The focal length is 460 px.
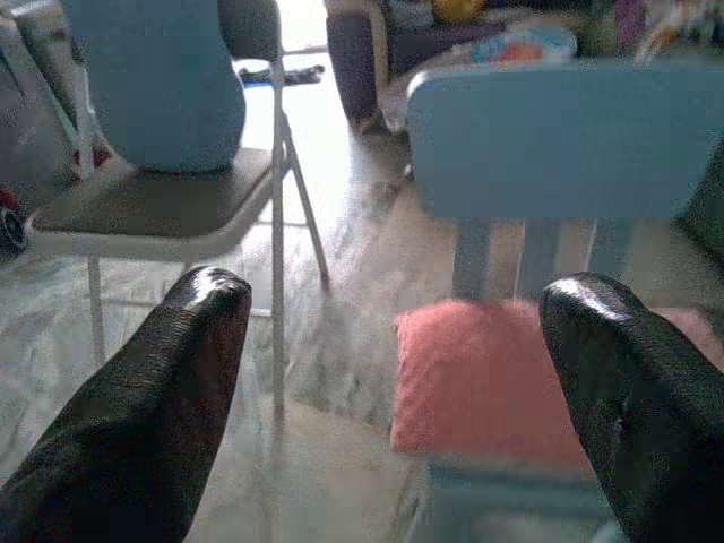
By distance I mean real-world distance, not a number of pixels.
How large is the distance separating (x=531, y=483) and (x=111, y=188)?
2.723 ft

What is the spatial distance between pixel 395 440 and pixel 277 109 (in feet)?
2.000

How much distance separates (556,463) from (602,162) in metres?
0.343

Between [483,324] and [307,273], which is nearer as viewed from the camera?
[483,324]

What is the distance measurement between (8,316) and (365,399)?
94.4 cm

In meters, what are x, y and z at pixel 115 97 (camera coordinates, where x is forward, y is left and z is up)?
(0.830, 0.457, 0.312)

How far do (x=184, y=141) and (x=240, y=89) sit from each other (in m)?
0.140

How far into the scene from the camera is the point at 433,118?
1.770 feet

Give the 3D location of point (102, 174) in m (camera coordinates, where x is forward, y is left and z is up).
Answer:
(0.884, 0.513, 0.184)

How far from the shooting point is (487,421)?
49.9 centimetres

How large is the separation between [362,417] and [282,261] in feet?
1.127

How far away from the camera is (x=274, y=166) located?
0.854 meters

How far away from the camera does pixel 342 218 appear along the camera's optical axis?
4.646ft

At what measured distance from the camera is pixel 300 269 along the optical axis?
1245 mm

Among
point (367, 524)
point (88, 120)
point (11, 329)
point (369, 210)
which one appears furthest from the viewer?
point (369, 210)

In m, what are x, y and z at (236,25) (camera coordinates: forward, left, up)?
(0.808, 0.231, 0.431)

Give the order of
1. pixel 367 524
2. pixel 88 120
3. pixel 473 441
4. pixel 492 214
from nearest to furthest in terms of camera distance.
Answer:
1. pixel 473 441
2. pixel 492 214
3. pixel 367 524
4. pixel 88 120

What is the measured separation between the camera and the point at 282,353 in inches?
35.63

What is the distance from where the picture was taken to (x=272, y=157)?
0.905 m

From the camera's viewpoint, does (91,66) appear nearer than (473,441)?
No

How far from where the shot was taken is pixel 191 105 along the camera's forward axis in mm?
819

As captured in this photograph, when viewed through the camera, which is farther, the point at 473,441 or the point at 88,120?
the point at 88,120

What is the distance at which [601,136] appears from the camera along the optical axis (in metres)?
0.530
